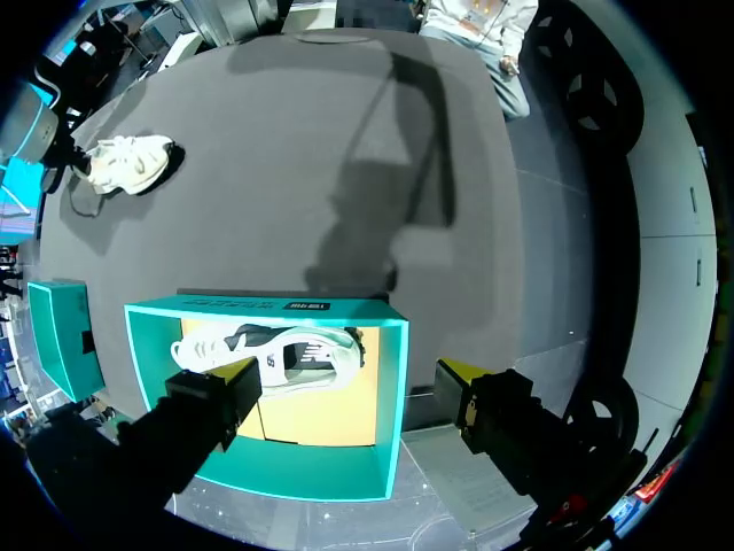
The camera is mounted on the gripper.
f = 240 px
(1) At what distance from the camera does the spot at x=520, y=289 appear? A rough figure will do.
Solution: 16 inches
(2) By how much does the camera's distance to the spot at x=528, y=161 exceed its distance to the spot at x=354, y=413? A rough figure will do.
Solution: 32 inches
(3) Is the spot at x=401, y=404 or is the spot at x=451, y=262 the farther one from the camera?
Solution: The spot at x=451, y=262
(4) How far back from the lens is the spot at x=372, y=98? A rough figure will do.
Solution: 14 inches
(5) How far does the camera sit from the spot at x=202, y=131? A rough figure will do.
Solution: 13 inches
